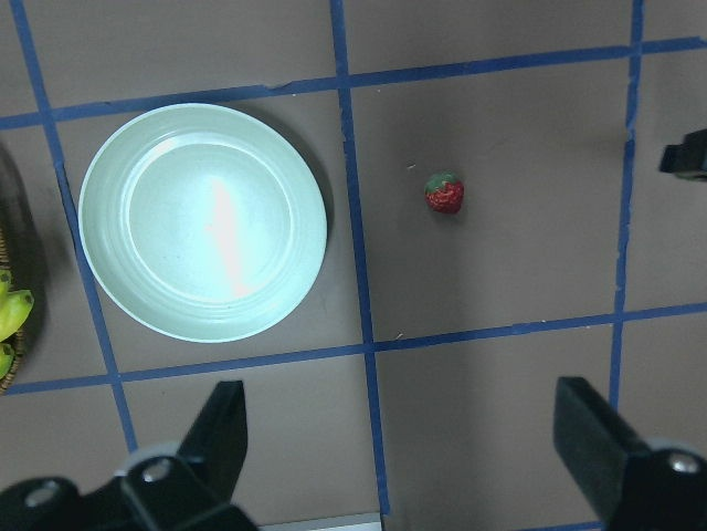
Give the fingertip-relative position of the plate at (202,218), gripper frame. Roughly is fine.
15 cm to the left, 2 cm up, 28 cm forward
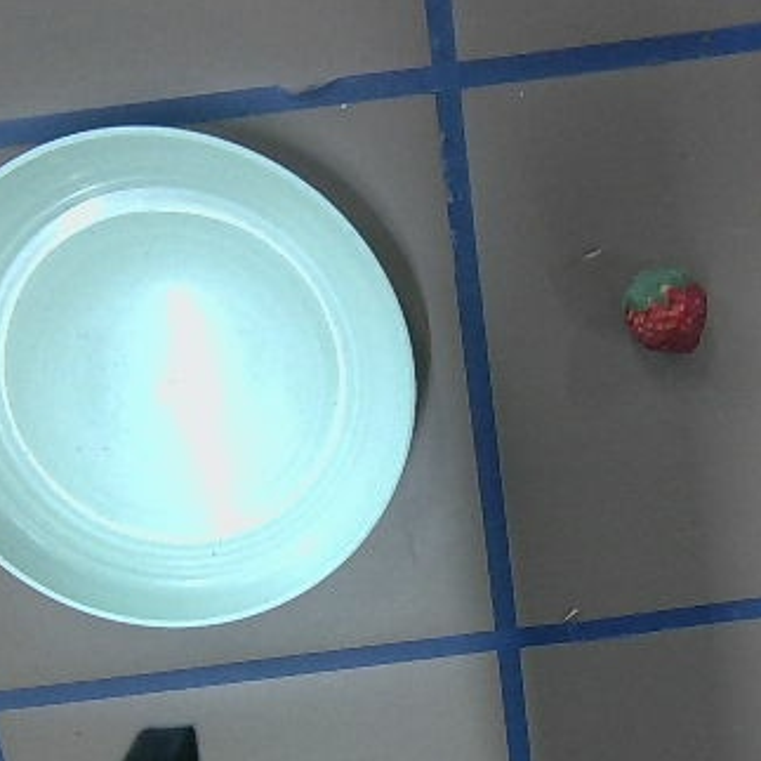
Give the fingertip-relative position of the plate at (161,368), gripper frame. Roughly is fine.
13 cm to the left, 2 cm up, 29 cm forward
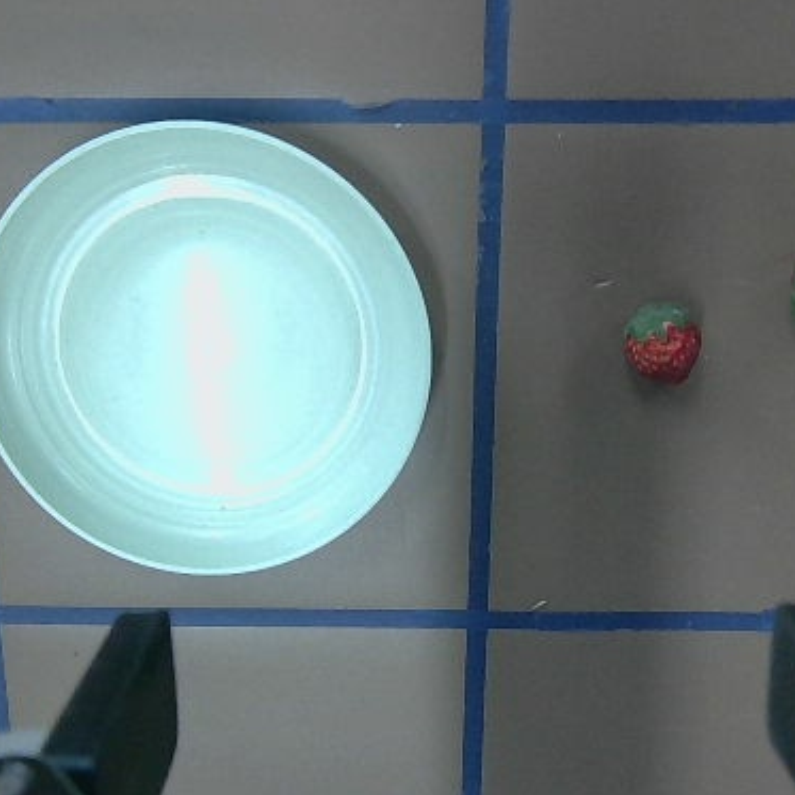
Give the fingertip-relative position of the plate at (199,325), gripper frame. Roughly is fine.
11 cm to the left, 1 cm up, 29 cm forward
